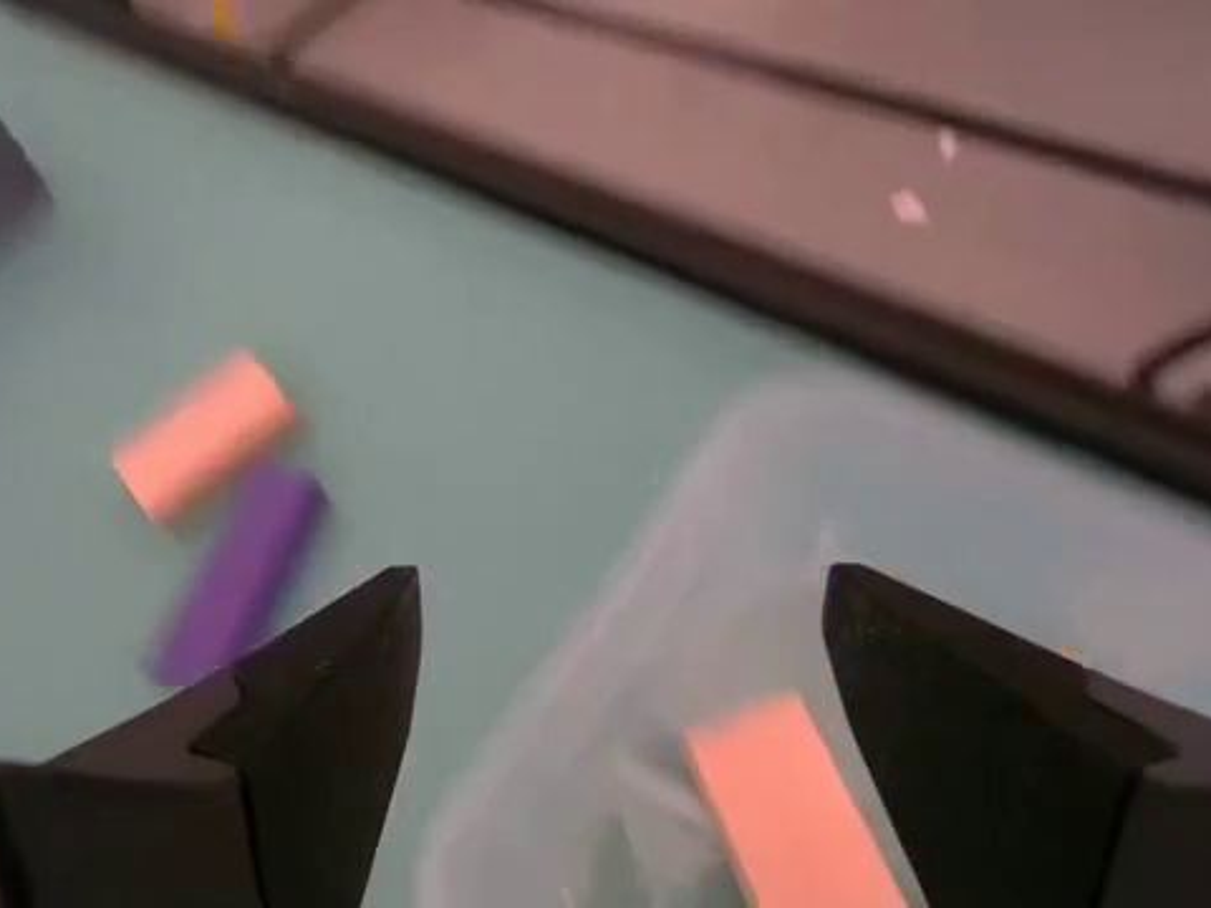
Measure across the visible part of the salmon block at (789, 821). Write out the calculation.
Physical size ≈ 2.9 cm
Endpoints: (729, 849), (851, 793)
Size in pixels = √((851 - 729)² + (849 - 793)²) = 134 px
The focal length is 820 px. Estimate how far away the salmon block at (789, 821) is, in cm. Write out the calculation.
Depth = focal length × physical size / size in pixels = 820 × 2.9 / 134 = 17.7 cm
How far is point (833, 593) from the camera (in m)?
0.10
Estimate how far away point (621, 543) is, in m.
0.25
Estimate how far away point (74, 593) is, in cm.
27.2
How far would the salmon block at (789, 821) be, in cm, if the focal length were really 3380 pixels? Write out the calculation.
Depth = focal length × physical size / size in pixels = 3380 × 2.9 / 134 = 73.1 cm
